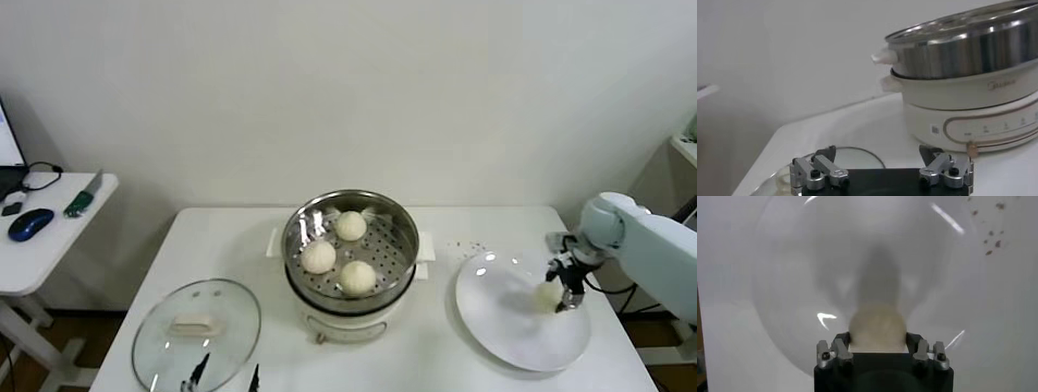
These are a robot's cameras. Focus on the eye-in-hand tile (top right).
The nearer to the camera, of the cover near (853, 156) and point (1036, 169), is point (1036, 169).
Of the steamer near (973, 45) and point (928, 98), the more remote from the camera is point (928, 98).
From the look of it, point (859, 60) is 723 mm from the camera.
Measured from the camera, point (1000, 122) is 321 mm away.
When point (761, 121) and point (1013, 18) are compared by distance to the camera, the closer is point (1013, 18).
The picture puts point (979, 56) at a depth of 291 mm.
